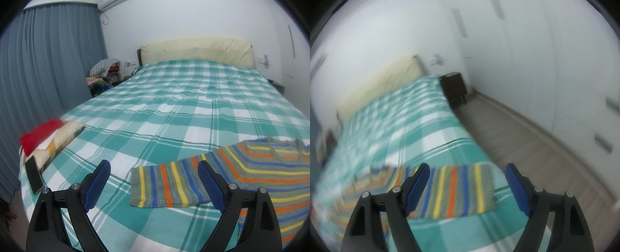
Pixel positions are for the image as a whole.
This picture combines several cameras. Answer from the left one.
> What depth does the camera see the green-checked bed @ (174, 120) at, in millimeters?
437 mm
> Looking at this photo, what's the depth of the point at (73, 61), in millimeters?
1286 mm
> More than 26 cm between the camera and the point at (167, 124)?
yep
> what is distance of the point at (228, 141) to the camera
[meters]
0.293 m
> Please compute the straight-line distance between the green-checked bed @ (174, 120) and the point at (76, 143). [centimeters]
41.2 cm
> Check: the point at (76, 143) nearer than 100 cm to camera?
yep
